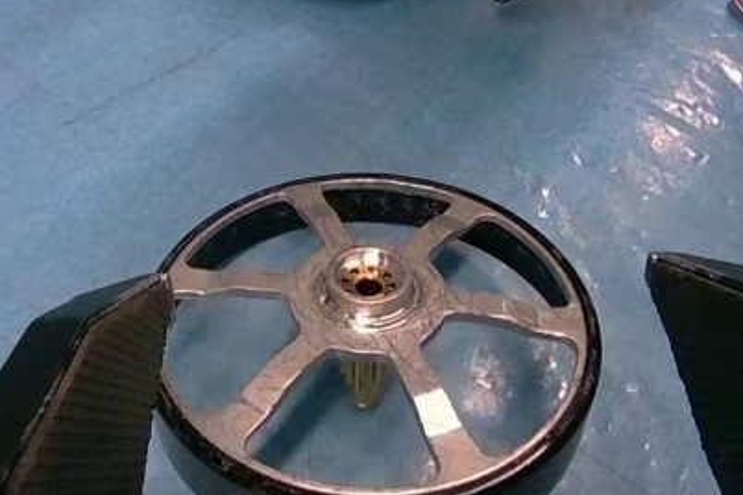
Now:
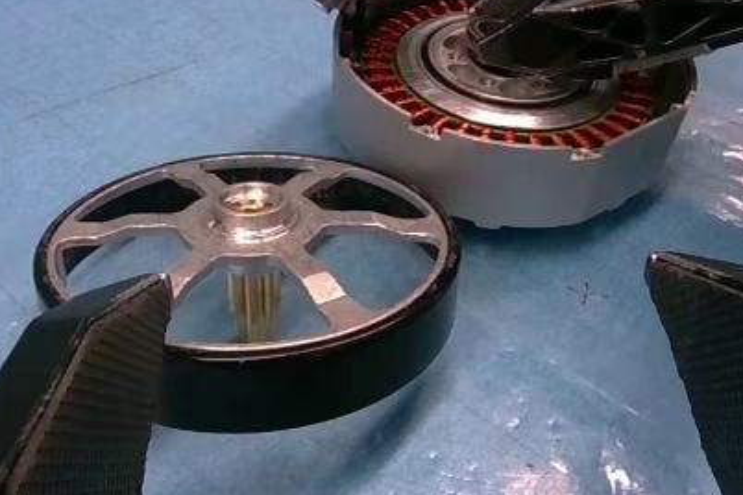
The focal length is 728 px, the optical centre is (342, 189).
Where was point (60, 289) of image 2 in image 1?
[182, 405]
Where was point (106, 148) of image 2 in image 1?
[158, 160]
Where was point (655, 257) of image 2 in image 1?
on the gripper
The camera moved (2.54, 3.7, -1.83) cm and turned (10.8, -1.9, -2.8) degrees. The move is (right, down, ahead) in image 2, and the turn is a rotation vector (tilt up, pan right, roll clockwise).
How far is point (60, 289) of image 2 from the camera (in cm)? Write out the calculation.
In image 1: (182, 405)
Lens distortion: small
With the camera's turn undone = (182, 405) rotated by (-10.8, 1.9, 2.8) degrees = (181, 554)
Shift in y = 554 - 289 = 265 px
Pixels from centre = 554 - 189 = 365 px
Depth = (focal length * move down - pixels from centre * move ahead) / shift = (728 * 3.7 - 365 * (-1.83)) / 265 = (2693.6 - (-667.95)) / 265 = 3361.55 / 265 = 12.7 cm
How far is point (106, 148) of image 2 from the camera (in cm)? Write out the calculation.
In image 1: (158, 160)
Lens distortion: small
With the camera's turn undone = (158, 160) rotated by (-10.8, 1.9, 2.8) degrees = (180, 289)
Shift in y = 289 - 148 = 141 px
Pixels from centre = 289 - 189 = 100 px
Depth = (focal length * move down - pixels from centre * move ahead) / shift = (728 * 3.7 - 100 * (-1.83)) / 141 = (2693.6 - (-183)) / 141 = 2876.6 / 141 = 20.4 cm
